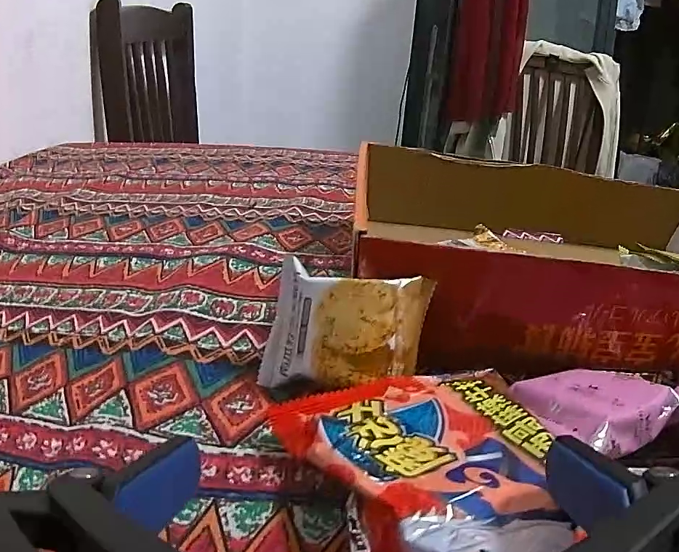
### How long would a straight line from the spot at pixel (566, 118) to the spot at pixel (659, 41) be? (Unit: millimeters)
2373 millimeters.

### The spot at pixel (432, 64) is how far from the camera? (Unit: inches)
67.5 inches.

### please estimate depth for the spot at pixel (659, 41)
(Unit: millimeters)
3058 millimeters.

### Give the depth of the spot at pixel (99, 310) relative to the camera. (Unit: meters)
0.305 meters.

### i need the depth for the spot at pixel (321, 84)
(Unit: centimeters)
188.2 centimeters.

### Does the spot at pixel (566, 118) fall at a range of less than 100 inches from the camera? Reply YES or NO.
YES.

